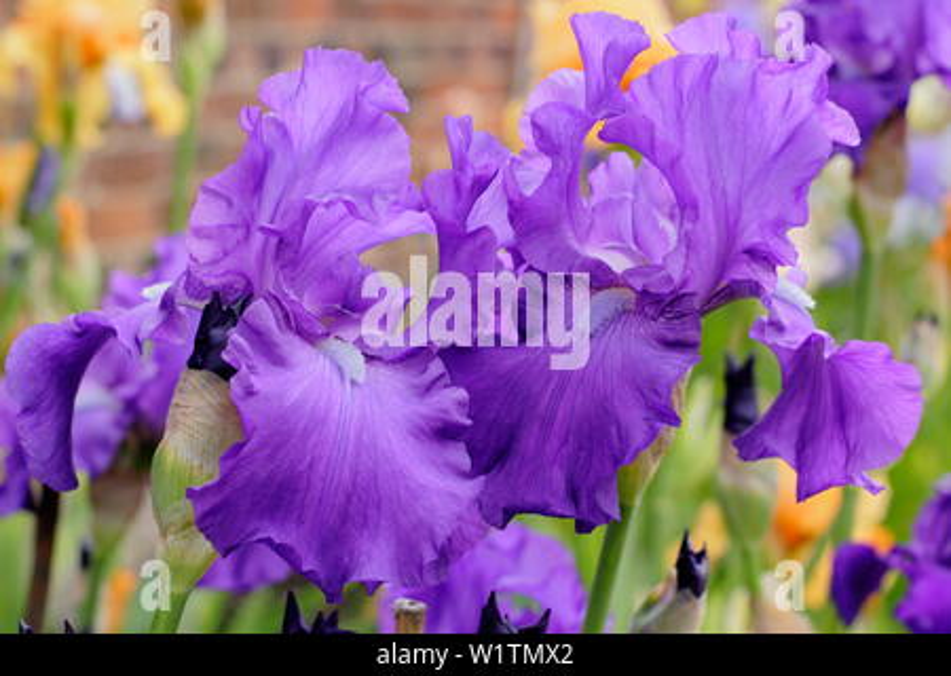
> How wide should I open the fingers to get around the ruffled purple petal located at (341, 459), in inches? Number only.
2.6
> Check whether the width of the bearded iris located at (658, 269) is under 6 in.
Yes.
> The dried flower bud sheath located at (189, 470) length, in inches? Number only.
2.1
